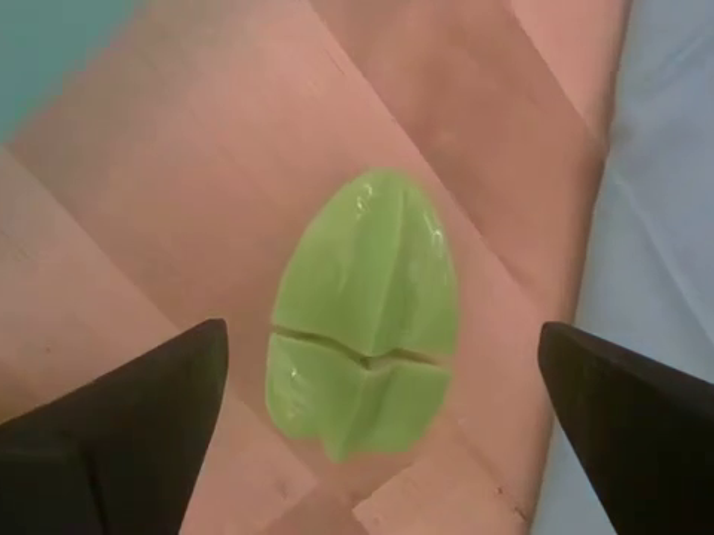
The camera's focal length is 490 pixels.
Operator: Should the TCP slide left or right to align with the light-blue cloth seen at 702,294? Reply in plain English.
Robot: Right, no doubt.
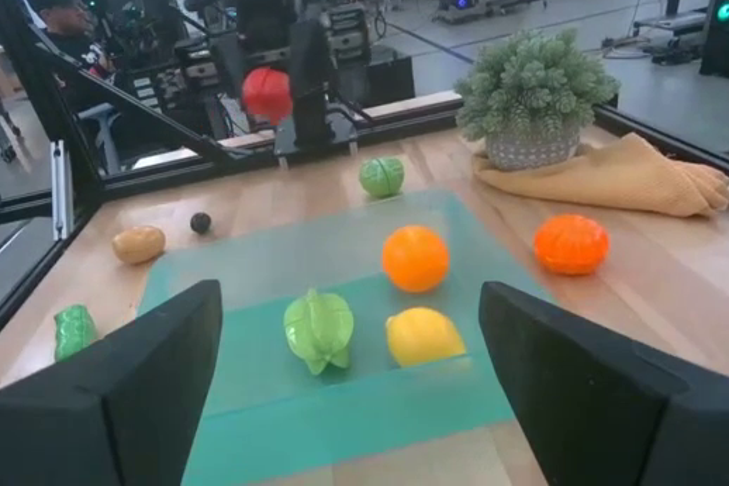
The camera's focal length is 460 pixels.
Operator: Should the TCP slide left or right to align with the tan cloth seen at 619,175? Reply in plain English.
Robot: Right, no doubt.
